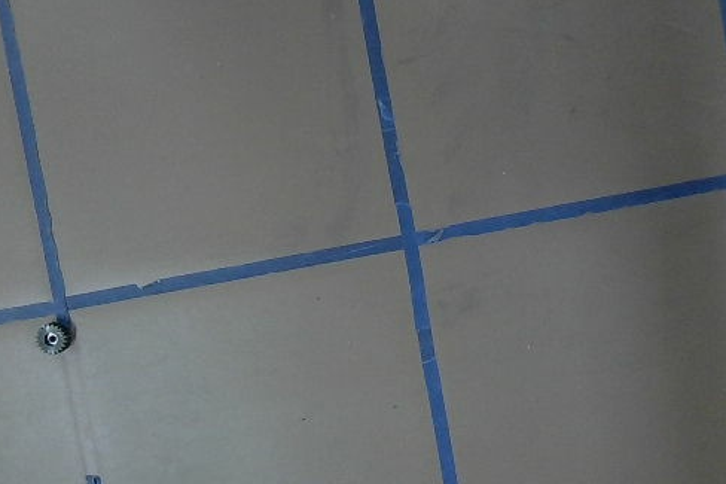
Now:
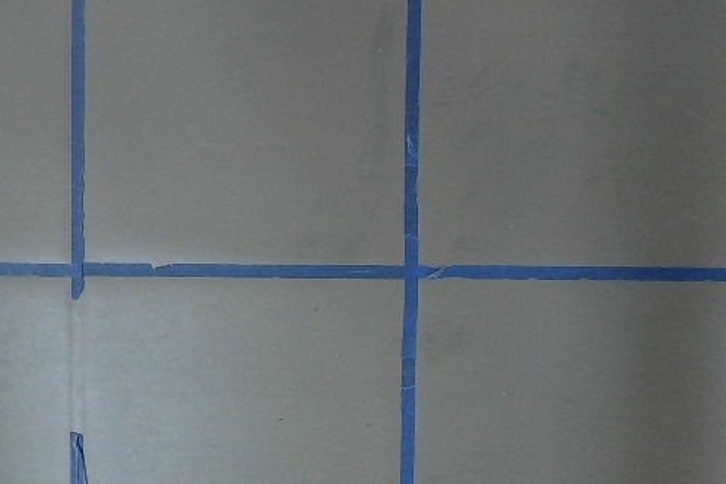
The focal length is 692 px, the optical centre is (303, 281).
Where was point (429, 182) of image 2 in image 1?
[410, 143]
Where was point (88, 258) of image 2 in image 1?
[70, 291]
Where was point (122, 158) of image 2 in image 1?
[85, 180]
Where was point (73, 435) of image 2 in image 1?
[90, 479]
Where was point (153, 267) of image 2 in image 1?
[140, 287]
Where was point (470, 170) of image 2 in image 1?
[450, 123]
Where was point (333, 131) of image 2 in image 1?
[301, 110]
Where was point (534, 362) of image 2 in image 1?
[554, 309]
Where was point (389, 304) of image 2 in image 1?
[392, 278]
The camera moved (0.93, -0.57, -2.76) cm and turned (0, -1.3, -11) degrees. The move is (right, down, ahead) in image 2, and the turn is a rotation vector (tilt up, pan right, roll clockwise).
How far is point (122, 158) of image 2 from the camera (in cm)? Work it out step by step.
Match in image 1: (85, 180)
Lens distortion: small
Corrected for the turn = (85, 180) rotated by (0, 1.3, 11) degrees = (125, 143)
Shift in y = 143 − 158 = -15 px
Pixels from centre = 143 − 281 = -138 px
Depth = (focal length × move down − pixels from centre × move ahead) / shift = (692 × (-0.57) − (-138) × (-2.76)) / (-15) = (-394.44 − 380.88) / (-15) = -775.32 / (-15) = 51.7 cm
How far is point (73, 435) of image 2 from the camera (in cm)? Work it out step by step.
Match in image 1: (90, 479)
Lens distortion: small
Corrected for the turn = (90, 479) rotated by (0, 1.3, 11) degrees = (73, 435)
Shift in x = 73 − 73 = 0 px, too small to triangulate
Depth by eye ≈ 52.1 cm
